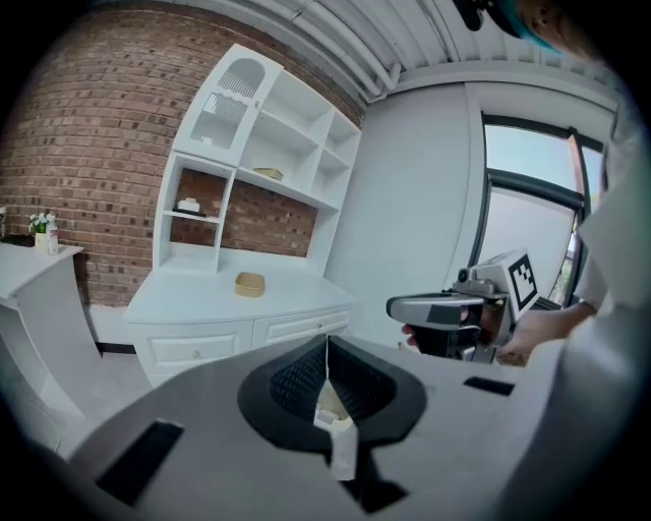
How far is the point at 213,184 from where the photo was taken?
0.775 meters

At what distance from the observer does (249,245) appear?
3.451 ft

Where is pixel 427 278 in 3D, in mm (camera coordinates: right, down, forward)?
(676, 128, 921)

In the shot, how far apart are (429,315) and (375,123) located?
6.560 ft

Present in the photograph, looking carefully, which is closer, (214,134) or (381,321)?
(214,134)

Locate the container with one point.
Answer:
(249, 284)

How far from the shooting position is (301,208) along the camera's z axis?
1.252 meters

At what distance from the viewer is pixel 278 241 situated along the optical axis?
1199mm

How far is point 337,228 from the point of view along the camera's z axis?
1549 mm

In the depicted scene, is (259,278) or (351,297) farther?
(351,297)

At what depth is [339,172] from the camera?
3.630 feet

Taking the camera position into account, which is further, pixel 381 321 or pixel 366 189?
pixel 366 189

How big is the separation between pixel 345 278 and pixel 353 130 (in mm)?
1253

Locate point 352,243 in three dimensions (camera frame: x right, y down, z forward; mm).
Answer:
(236, -143, 1397)

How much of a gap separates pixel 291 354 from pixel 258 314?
0.503 m

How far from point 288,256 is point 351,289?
0.613 meters

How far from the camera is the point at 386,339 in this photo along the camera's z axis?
1.047 meters

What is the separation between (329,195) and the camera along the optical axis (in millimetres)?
1160
